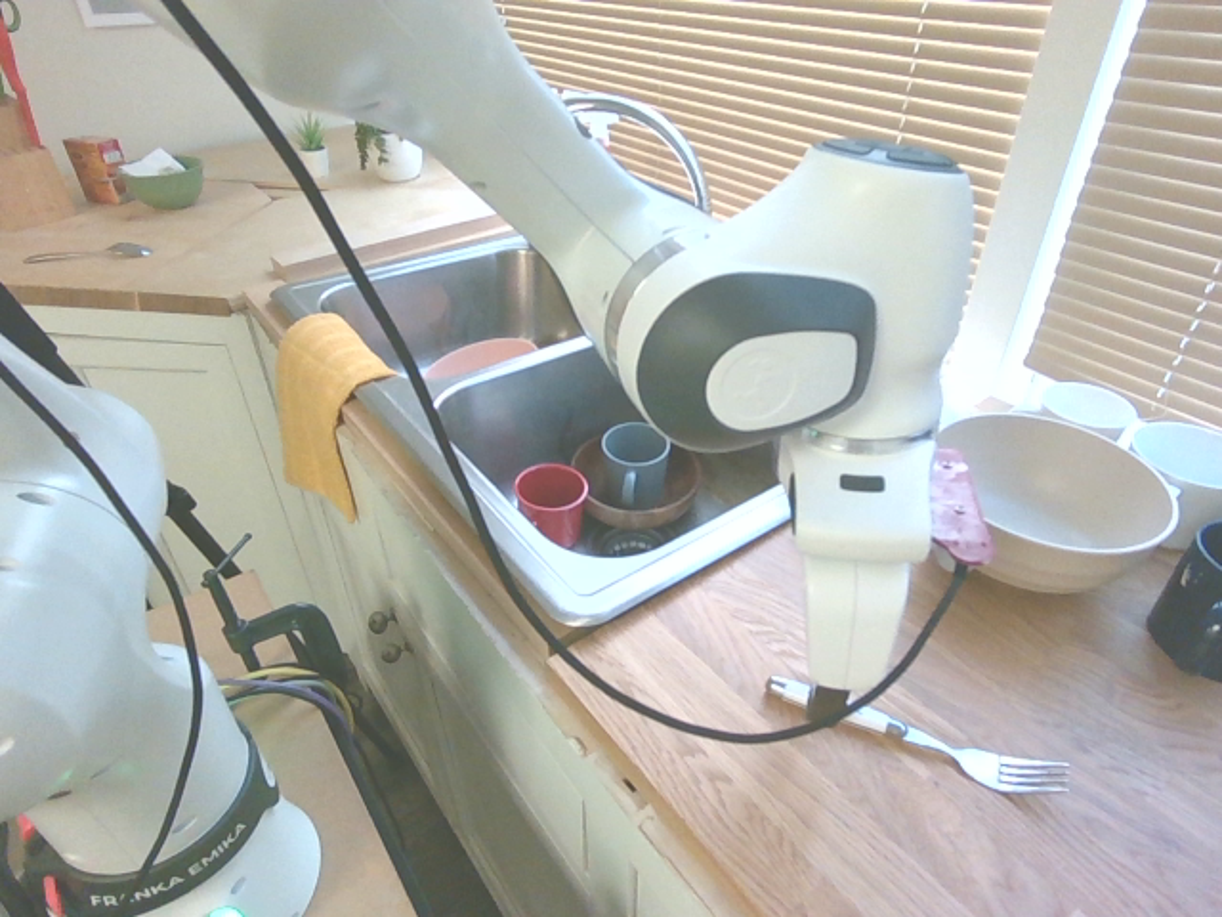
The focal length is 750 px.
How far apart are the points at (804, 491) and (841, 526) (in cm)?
2.6
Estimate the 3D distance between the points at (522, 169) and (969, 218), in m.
0.20
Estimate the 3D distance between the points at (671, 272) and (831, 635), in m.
0.20
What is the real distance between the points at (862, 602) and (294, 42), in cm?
32.2
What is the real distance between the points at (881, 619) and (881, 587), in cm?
1.7
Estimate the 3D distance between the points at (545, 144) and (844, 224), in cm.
14.6
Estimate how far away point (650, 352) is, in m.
0.32
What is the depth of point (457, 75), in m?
0.31
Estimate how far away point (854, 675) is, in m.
0.38
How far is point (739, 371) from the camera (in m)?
0.31
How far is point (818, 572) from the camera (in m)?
0.37
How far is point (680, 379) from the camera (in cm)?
31.5
